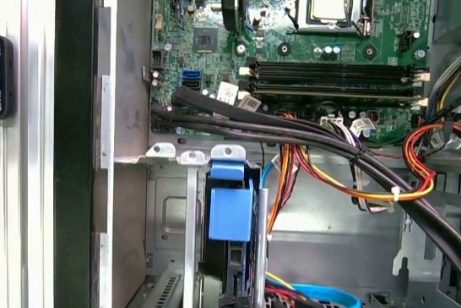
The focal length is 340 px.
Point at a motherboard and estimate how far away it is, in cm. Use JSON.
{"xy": [319, 43], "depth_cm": 29.5}
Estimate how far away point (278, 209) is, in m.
0.256
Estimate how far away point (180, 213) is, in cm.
32.7
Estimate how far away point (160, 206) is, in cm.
32.7
